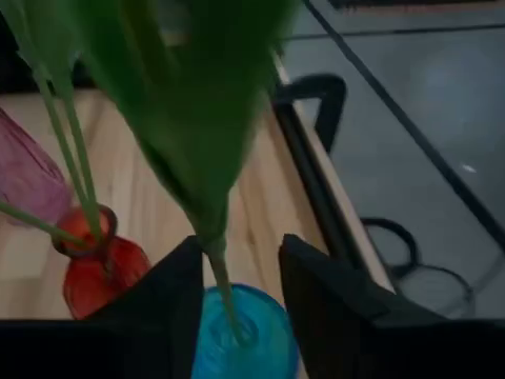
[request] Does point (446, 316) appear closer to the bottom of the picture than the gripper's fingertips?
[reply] Yes.
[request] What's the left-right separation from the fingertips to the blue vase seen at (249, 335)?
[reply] 0.3 inches right, roughly.
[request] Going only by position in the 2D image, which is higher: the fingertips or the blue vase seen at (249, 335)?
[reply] In the 2D image, the fingertips appear higher than the blue vase seen at (249, 335).
